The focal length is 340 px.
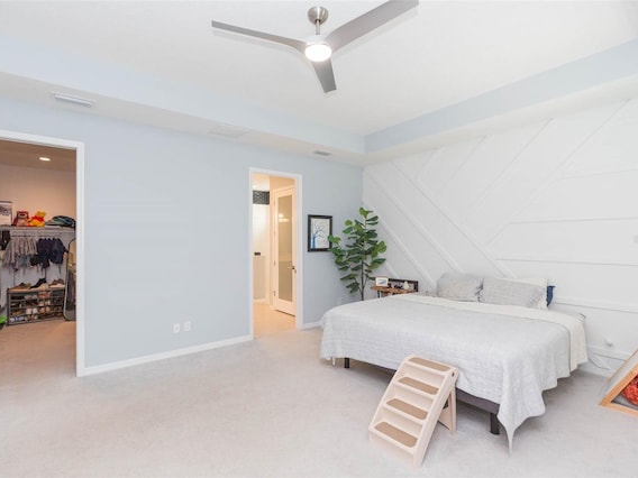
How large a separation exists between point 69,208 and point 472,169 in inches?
268

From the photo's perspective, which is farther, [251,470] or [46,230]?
[46,230]

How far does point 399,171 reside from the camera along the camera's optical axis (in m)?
5.24

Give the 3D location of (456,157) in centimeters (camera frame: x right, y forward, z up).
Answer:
(181, 452, 107)

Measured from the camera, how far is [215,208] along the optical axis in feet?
13.8

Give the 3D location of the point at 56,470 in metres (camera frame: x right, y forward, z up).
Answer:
(-1.51, 1.95, -1.33)

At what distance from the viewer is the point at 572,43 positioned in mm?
2770

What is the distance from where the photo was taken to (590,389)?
3.04 meters

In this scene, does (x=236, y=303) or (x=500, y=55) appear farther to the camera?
(x=236, y=303)

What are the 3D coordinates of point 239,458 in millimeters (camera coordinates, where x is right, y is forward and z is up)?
(-483, 2080, -1337)

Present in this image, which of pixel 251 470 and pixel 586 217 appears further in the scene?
pixel 586 217

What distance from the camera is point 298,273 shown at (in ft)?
16.9

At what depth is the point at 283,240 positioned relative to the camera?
20.9 ft

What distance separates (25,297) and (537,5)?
728 centimetres

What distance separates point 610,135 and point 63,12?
468cm

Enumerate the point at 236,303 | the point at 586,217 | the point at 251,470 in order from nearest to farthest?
the point at 251,470 → the point at 586,217 → the point at 236,303

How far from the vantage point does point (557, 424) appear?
2.48 metres

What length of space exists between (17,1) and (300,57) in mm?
1943

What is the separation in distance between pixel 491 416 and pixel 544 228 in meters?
2.29

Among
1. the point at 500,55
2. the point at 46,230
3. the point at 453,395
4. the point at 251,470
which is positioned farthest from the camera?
the point at 46,230

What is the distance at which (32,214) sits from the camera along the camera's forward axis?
5.85 meters

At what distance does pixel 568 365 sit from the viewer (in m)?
2.90

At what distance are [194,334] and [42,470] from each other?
212 cm
